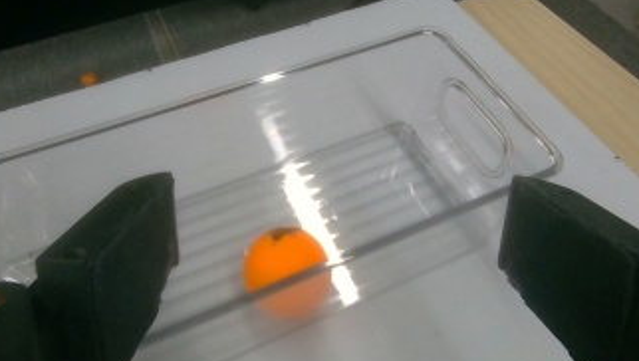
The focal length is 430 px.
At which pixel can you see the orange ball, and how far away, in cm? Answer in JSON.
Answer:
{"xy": [282, 262], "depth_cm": 19.0}

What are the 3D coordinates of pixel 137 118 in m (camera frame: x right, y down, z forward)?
(-0.080, -0.027, 0.184)

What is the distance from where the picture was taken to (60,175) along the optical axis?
19.3 cm

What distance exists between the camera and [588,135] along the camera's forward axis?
0.285 meters

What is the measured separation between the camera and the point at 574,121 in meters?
0.291

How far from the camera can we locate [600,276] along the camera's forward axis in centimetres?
7.3

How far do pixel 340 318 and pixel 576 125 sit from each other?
0.203 metres

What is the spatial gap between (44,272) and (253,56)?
287 mm

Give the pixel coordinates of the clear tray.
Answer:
[495, 127]

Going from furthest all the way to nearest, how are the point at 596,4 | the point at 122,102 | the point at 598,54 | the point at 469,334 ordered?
the point at 596,4 → the point at 598,54 → the point at 122,102 → the point at 469,334

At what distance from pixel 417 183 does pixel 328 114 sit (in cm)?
6.7

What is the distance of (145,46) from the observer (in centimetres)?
122.3

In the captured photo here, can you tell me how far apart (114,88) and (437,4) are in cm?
26.3

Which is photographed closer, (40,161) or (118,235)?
(118,235)

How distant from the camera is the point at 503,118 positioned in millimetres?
205

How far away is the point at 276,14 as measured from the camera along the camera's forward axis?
4.386 ft

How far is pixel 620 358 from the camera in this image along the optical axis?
0.071 m

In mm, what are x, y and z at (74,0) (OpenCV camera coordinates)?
(-668, -490, 1122)

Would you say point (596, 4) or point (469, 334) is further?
point (596, 4)
